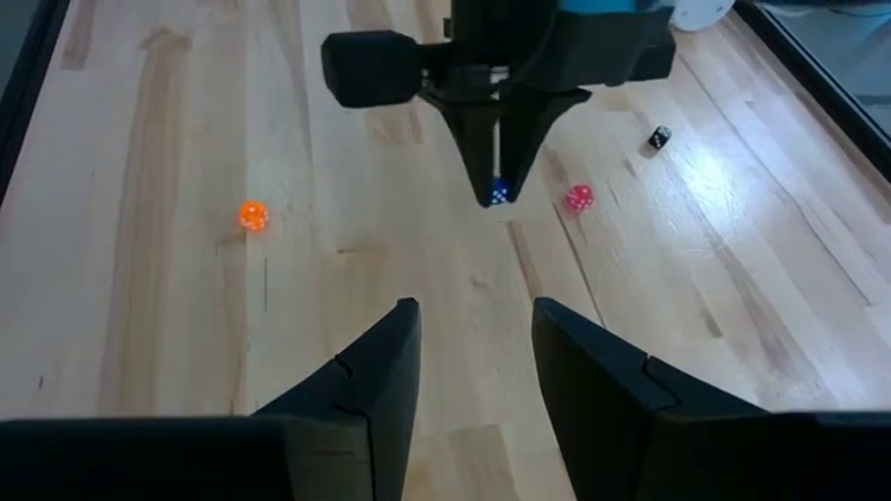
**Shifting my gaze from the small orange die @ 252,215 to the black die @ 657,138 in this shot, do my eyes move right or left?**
right

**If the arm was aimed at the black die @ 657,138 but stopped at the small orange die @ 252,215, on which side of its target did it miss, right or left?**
left

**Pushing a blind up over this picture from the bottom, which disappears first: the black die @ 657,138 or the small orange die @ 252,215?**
the small orange die

